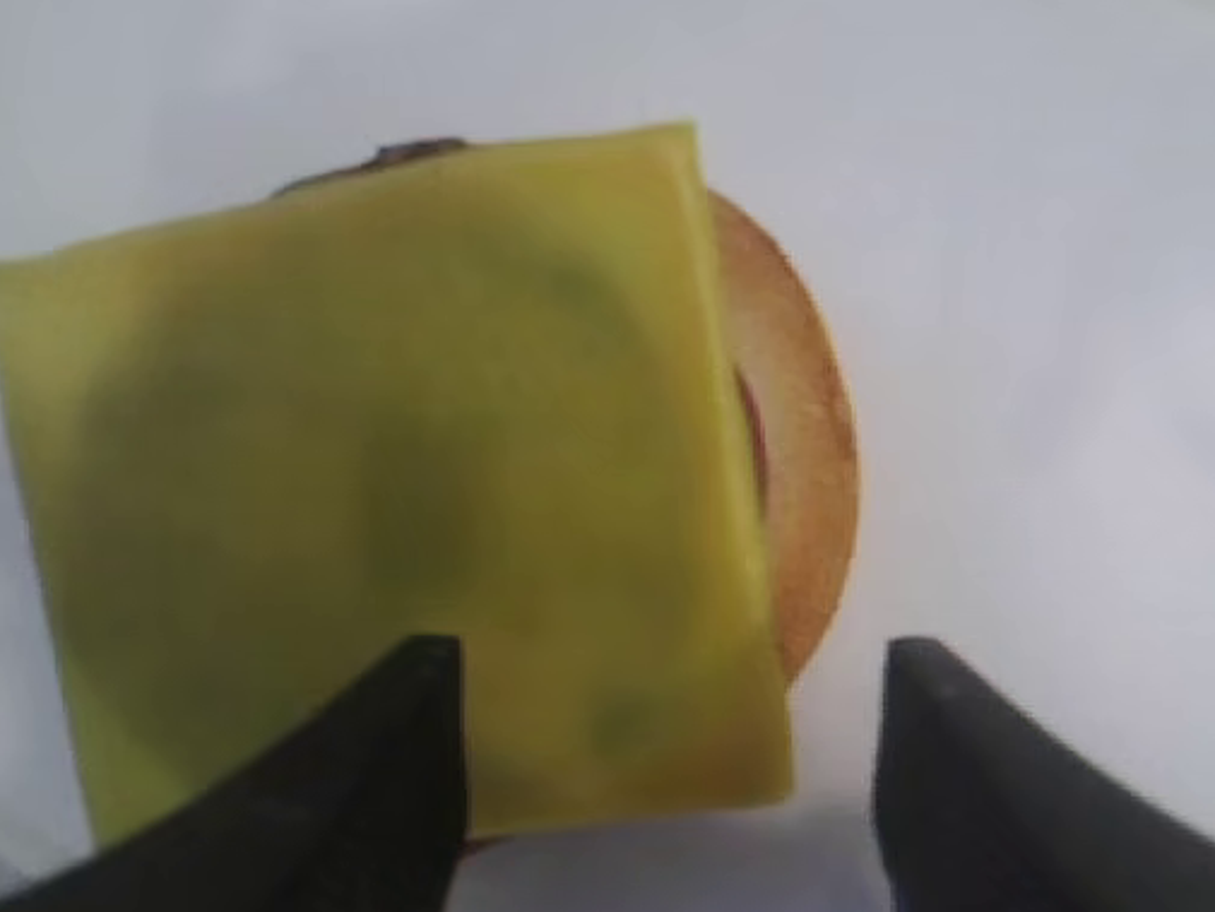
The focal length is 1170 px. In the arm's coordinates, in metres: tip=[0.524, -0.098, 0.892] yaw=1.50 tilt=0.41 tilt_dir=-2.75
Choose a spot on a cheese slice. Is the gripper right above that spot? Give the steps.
Cheese slice: pixel (335, 422)
Going straight down, the gripper lands at: (695, 696)
Offset right in the picture ≈ -0.044 m
Offset up in the picture ≈ 0.032 m
Picture right, in the arm's axes = (cos(yaw), sin(yaw)) = (cos(1.50), sin(1.50)) = (0.071, 0.997)
Picture up, in the arm's axes = (-sin(yaw), cos(yaw)) = (-0.997, 0.071)
Move = offset right · picture right + offset up · picture up = -0.044 · (0.071, 0.997) + 0.032 · (-0.997, 0.071) = (-0.035, -0.042) m
Target = tip + move = (0.524, -0.098) + (-0.035, -0.042) = (0.489, -0.140) m
Distance to move = √((-0.035)² + (-0.042)²) = 0.055 m
Lined up (within 0.02 m)? 0.055 ≥ 0.02, so no
